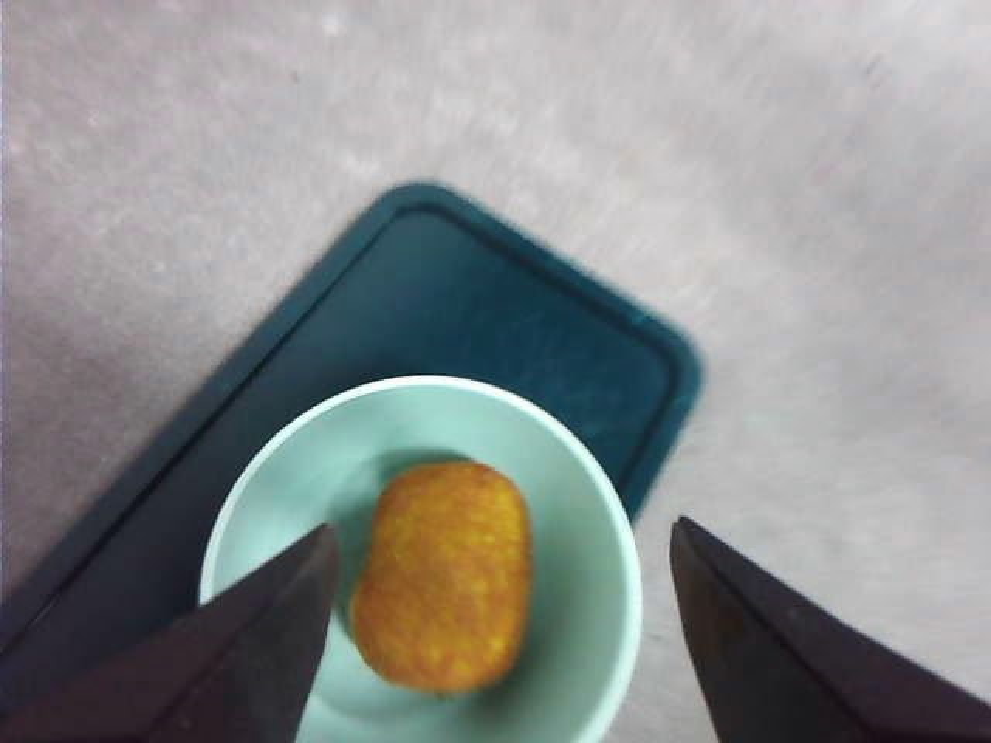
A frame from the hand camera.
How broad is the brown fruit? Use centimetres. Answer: around 5.1 centimetres
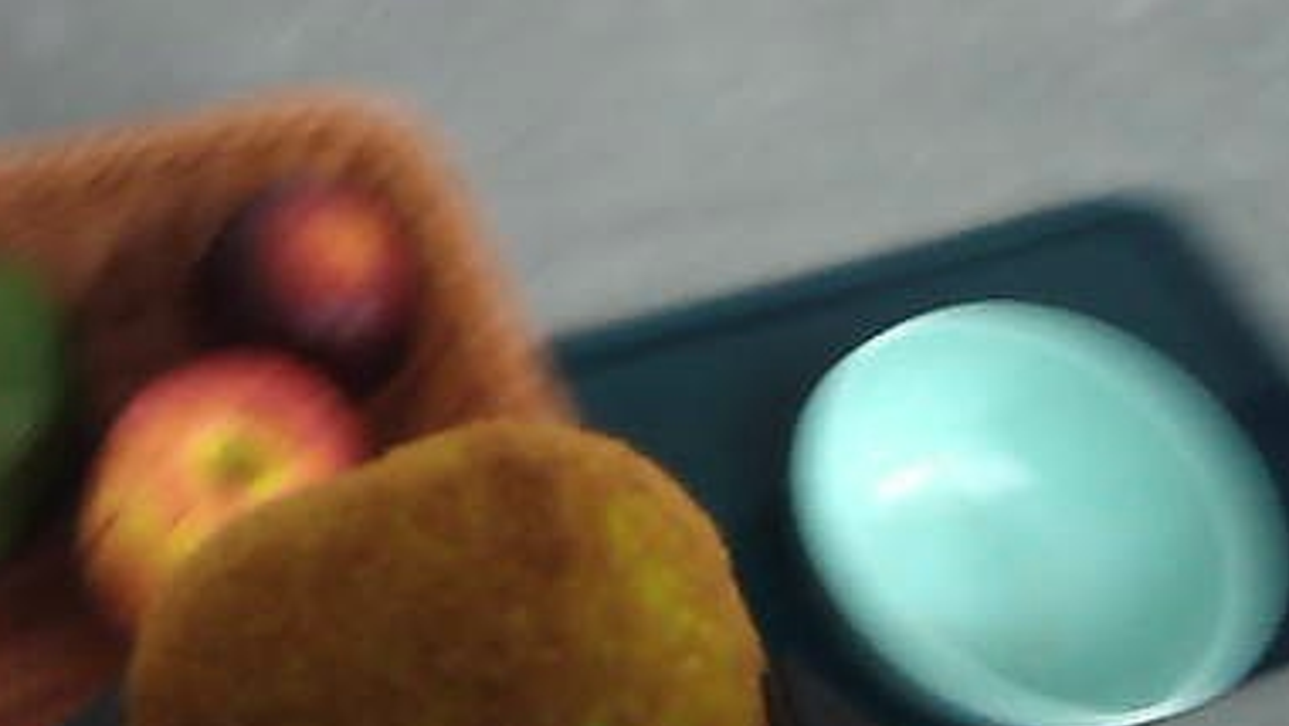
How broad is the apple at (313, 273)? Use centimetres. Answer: around 5.5 centimetres
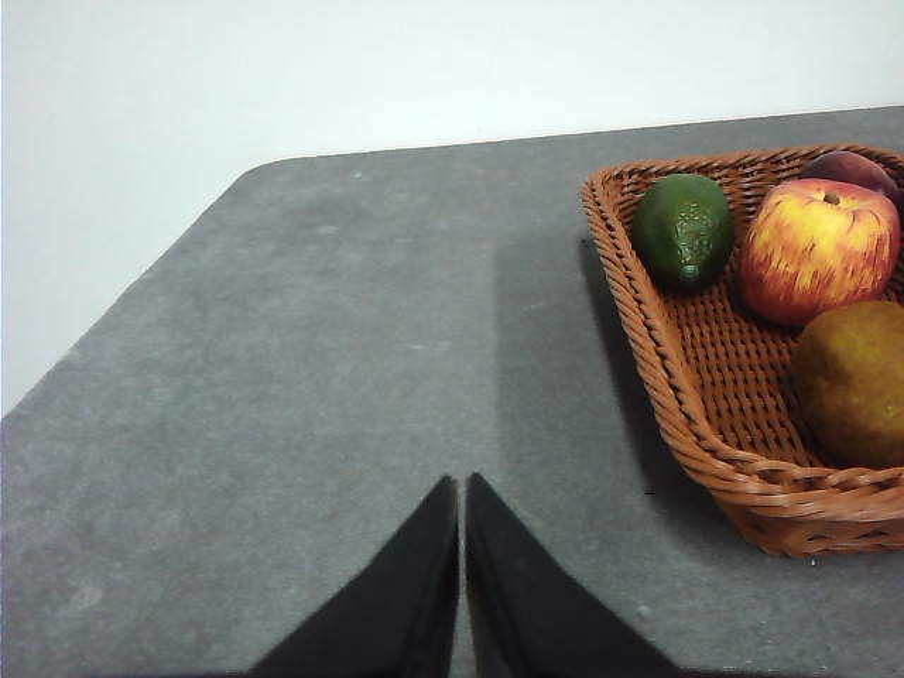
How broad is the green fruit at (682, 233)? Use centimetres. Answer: around 5.5 centimetres
